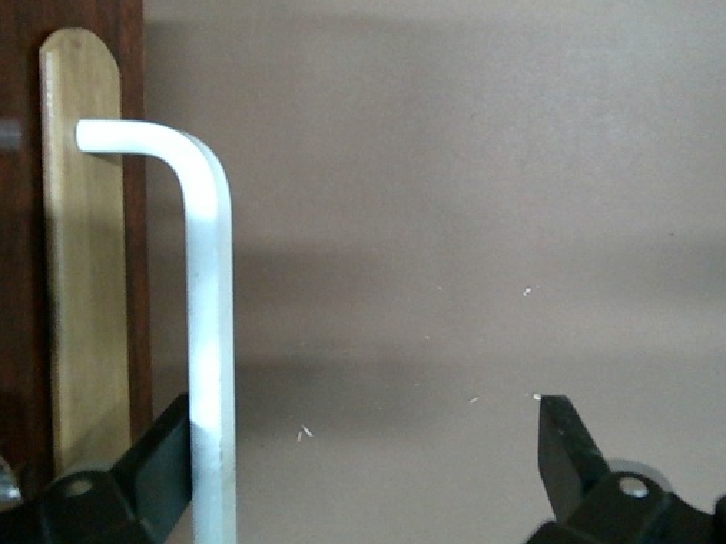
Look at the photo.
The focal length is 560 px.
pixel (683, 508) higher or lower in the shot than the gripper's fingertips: Lower.
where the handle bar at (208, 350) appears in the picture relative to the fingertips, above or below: Above.
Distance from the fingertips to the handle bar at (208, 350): 6.1 cm.
